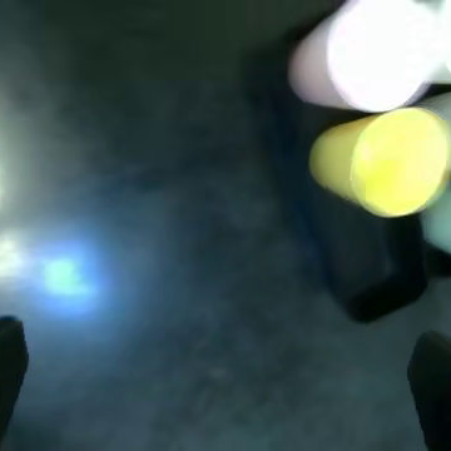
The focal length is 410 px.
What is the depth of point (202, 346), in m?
0.371
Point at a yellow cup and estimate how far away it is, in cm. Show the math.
Pixel: (382, 157)
Edges: (371, 117), (397, 215)
Size in the image = √((397 − 371)² + (215 − 117)²) = 101 px
Real size ≈ 7.3 cm
Depth = focal length × real size ÷ size in the image = 410 × 7.3 ÷ 101 = 29.6 cm
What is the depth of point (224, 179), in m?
0.347
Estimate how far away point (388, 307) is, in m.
0.387
